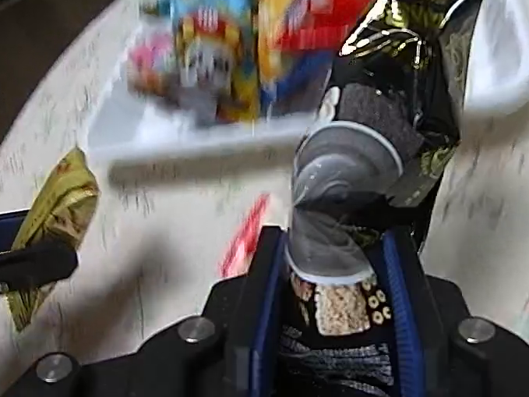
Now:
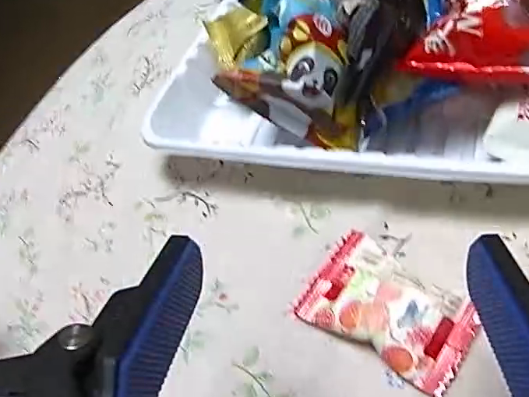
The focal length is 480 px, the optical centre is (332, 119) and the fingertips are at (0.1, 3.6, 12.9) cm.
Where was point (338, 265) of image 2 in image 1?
[253, 228]
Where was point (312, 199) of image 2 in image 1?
[231, 176]
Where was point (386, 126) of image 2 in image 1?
[279, 96]
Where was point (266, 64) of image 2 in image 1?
[169, 64]
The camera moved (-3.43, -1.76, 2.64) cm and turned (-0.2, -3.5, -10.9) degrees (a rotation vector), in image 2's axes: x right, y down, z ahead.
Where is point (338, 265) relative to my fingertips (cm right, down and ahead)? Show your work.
Same point in image 1: (253, 228)
Lens distortion: small
Corrected for the turn = (253, 228) rotated by (0.2, 3.5, 10.9) degrees = (264, 211)
Disparity in x = 264 - 338 = -74 px
Pixels from centre = 264 - 332 = -68 px
Depth = (focal length * move right - pixels from centre * move ahead) / disparity = (480 * (-3.43) - (-68) * 2.64) / (-74) = (-1646.4 - (-179.52)) / (-74) = -1466.88 / (-74) = 19.8 cm
Right of the camera ≈ 0.3 cm
Down from the camera ≈ 6.2 cm
Offset = (right, down, depth) - fingertips = (0.3, 6.2, 19.8) - (0.1, 3.6, 12.9) = (0.2, 2.6, 6.9) cm
If I closed now, would that point be between the fingertips? no
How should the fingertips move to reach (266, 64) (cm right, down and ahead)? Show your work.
Same point in image 1: (169, 64)
Lens distortion: too large to triangulate
Estimated depth ≈ 21.5 cm
Right of the camera = (x - centre x) * depth / focal length = (266 - 332) * 21.5 / 480 = -3.0 cm
Down from the camera = (y - centre y) * depth / focal length = (64 - 119) * 21.5 / 480 = -2.5 cm
Offset = (right, down, depth) - fingertips = (-3.0, -2.5, 21.5) - (0.1, 3.6, 12.9) = (-3.1, -6.1, 8.6) cm
If I closed now, would that point be between the fingertips? no
